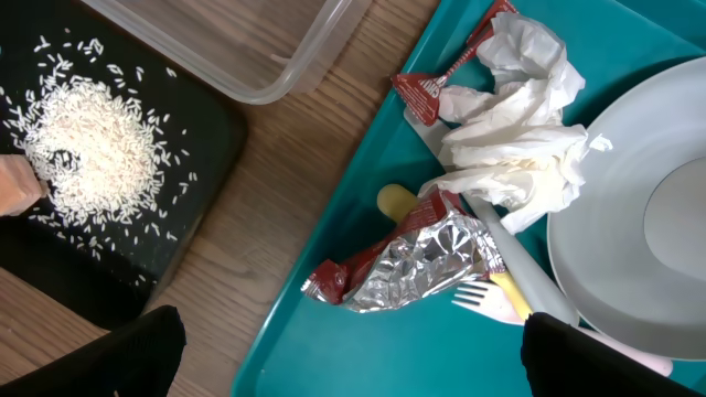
How deep is the crumpled napkin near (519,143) relative to the fingertips, in the gripper's pointing direction? Use cm.
Answer:
10 centimetres
Horizontal and vertical move so the jaws point at the crumpled napkin? Use cm.
Answer:
8 centimetres right and 2 centimetres up
quick check: the fork left or right of the tool tip
Answer:
right
if the hand moves 20 centimetres straight ahead, does it still fall short of the fork
Answer yes or no.
Answer:
no
How far do I need to slide sideways to line up with the yellow spoon? Use cm.
Answer:
3 centimetres right
you're the gripper. is the orange cube less than 20 centimetres from your fingertips? Answer yes or no.
Answer:
no
